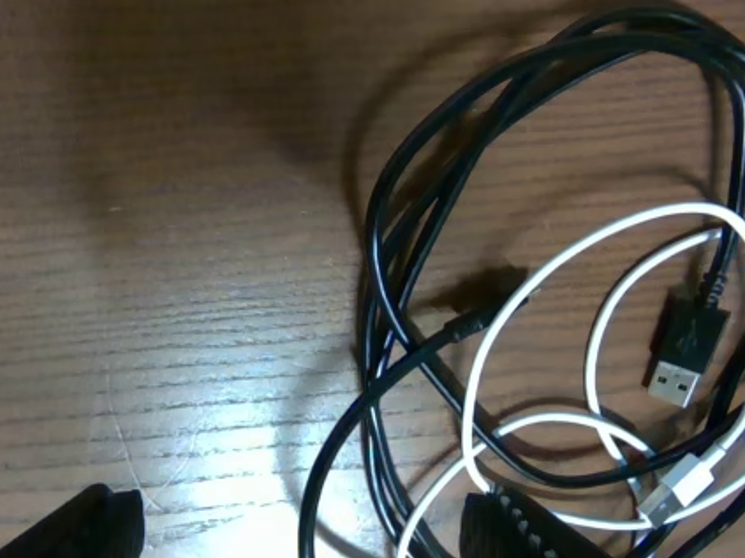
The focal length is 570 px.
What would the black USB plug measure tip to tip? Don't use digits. Three centimetres.
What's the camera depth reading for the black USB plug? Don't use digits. Eighteen centimetres.
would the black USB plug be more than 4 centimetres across No.
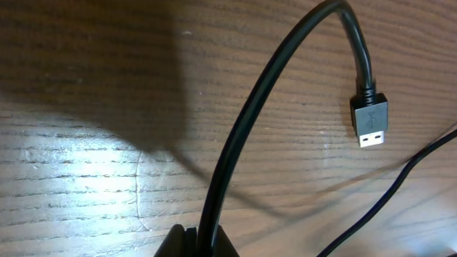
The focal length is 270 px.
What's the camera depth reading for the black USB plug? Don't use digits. Thirteen centimetres.
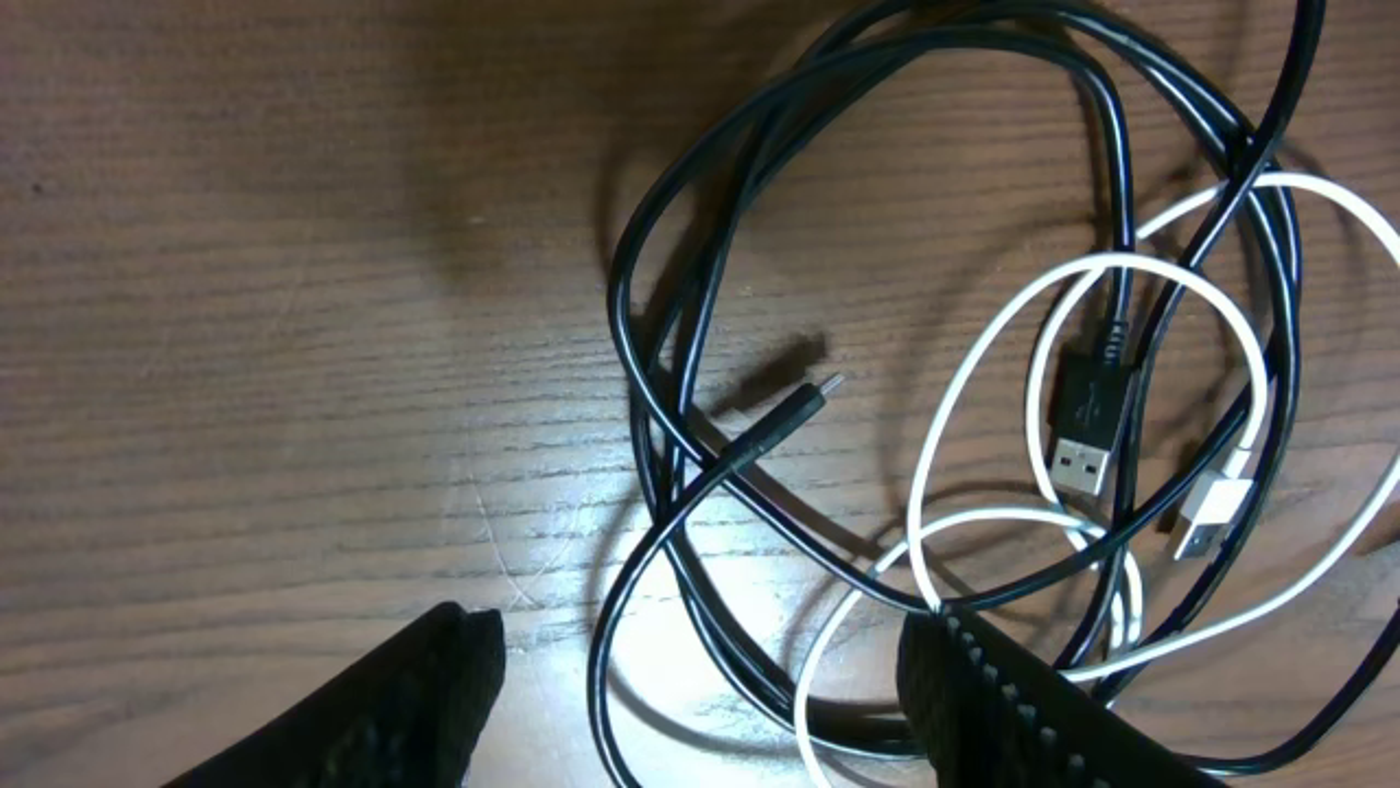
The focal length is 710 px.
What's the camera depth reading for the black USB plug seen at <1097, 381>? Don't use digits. Seventeen centimetres.
